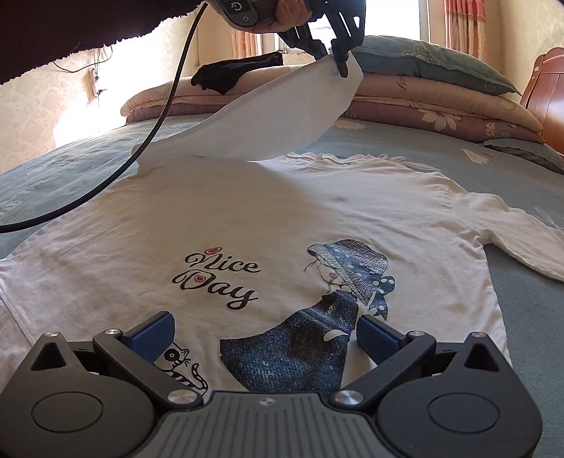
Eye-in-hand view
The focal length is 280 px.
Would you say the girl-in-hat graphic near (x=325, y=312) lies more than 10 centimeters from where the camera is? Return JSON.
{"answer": true}
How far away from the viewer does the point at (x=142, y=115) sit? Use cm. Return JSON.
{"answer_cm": 125.4}
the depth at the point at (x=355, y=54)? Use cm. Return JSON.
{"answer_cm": 78.0}
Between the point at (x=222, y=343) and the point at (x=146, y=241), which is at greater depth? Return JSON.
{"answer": "point at (x=146, y=241)"}
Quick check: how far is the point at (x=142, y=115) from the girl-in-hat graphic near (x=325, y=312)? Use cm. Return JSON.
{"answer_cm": 146.7}
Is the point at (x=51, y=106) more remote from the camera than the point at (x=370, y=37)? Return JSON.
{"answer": true}
